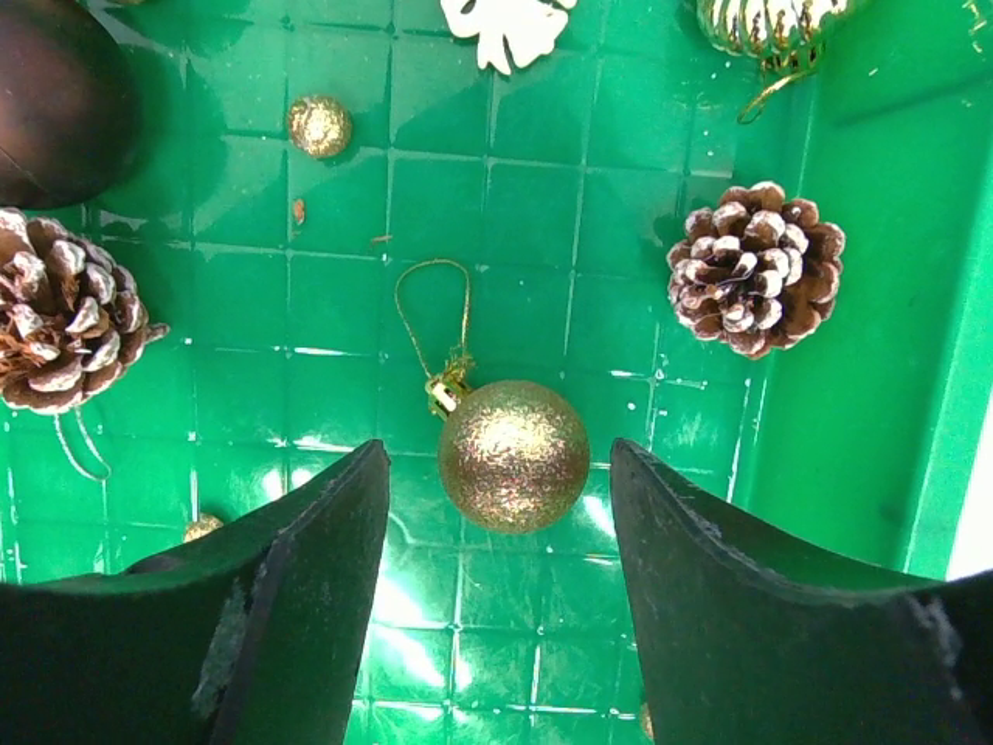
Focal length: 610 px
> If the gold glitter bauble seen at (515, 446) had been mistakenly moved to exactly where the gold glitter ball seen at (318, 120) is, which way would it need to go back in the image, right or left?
Right
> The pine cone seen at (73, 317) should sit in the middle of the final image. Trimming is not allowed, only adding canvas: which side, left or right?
Left
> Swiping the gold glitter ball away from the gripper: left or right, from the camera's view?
Left
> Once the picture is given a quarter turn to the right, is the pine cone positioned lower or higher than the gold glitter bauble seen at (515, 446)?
Higher
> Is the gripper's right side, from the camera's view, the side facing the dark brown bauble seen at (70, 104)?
No
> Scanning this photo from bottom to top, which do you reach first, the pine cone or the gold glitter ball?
The pine cone
